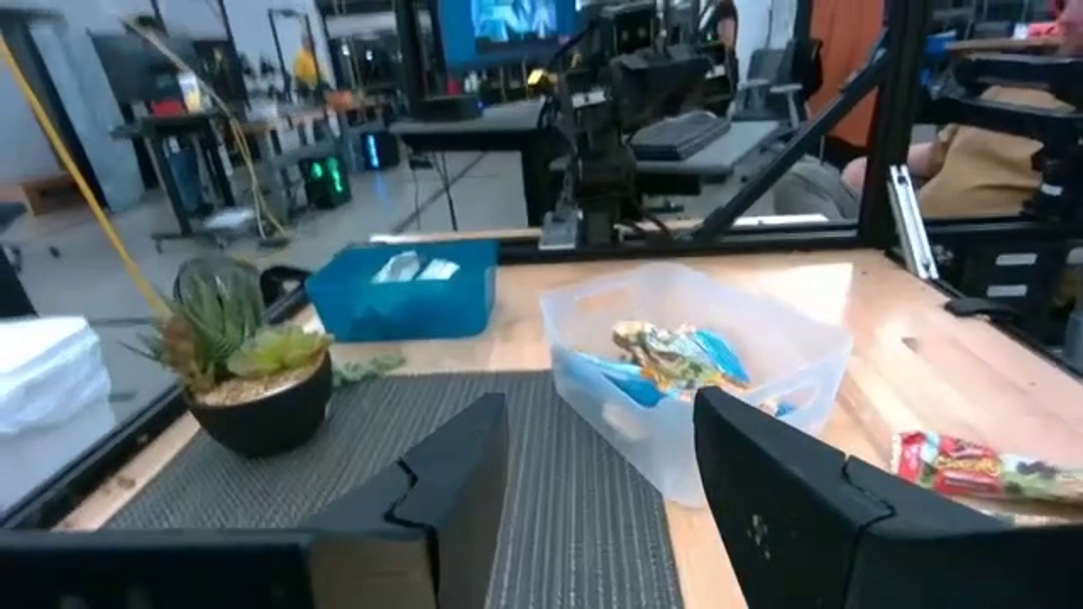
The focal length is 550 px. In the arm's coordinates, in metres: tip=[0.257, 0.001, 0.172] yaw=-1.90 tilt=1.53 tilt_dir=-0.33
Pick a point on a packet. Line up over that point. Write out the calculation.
Packet: pixel (953, 466)
Spot straight below the gripper: below the image
Gap right in the image ≈ 0.220 m
Gap up in the image ≈ 0.168 m
Image right, in the arm's axes = (cos(yaw), sin(yaw)) = (cos(-1.90), sin(-1.90)) = (-0.323, -0.946)
Image up, in the arm's axes = (-sin(yaw), cos(yaw)) = (0.946, -0.323)
Move = gap right × image right + gap up × image up = 0.220 × (-0.323, -0.946) + 0.168 × (0.946, -0.323) = (0.088, -0.262) m
New position = tip + move = (0.257, 0.001) + (0.088, -0.262) = (0.345, -0.261) m
Distance to move = √(0.088² + (-0.262)²) = 0.276 m
Lined up before the move (within 0.02 m)? 0.276 ≥ 0.02, so no
